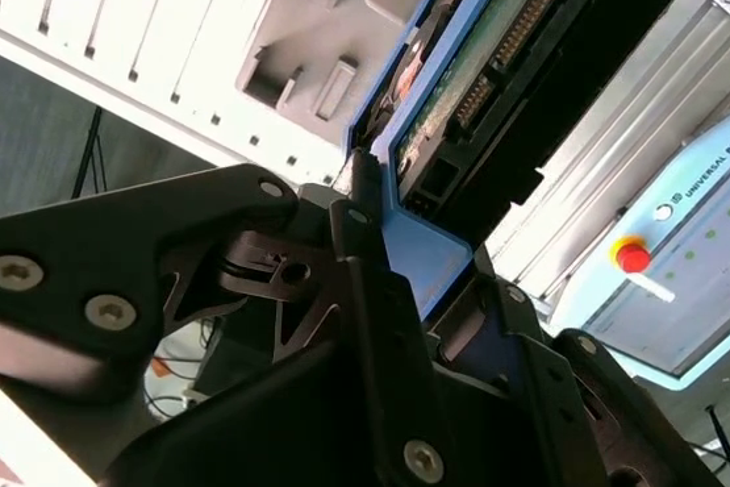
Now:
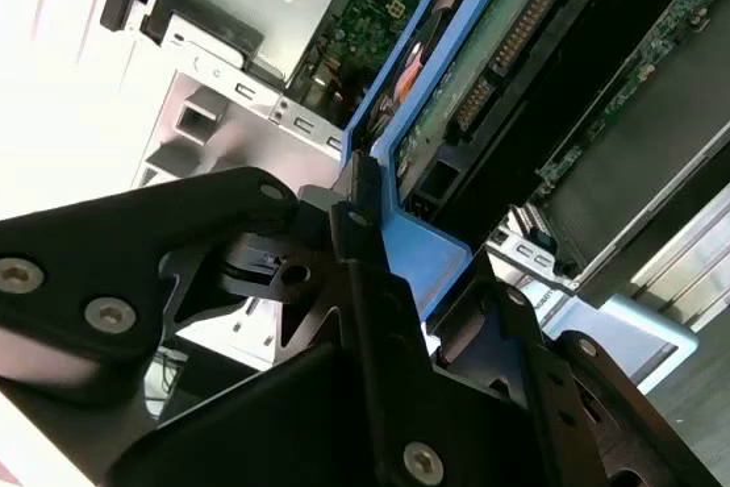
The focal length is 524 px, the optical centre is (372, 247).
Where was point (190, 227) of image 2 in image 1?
on the gripper
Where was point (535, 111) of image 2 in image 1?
moved
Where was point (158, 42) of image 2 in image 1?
out of view
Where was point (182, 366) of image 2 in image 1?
[223, 318]
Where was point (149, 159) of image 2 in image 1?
out of view
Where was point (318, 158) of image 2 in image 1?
out of view
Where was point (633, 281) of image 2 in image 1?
out of view
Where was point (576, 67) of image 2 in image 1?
moved
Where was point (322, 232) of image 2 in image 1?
on the gripper
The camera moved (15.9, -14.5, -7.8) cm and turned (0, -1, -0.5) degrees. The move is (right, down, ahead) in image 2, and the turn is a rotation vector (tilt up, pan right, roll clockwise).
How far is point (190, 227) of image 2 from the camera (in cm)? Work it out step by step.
In image 1: it moves with the camera, so can't triangulate
Depth by eye ~ 9.2 cm
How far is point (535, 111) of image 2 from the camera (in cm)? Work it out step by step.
In image 1: it moved, so can't triangulate
Depth by eye ~ 12.8 cm
